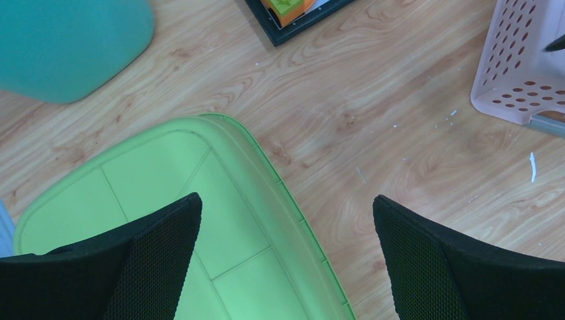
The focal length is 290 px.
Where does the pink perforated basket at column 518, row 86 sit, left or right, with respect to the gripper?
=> right
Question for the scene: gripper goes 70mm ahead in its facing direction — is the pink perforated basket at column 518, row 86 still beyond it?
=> yes
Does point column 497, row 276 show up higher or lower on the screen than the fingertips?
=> lower
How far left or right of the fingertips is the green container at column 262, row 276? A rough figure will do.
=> left 2cm
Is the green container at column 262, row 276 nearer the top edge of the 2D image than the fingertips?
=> no
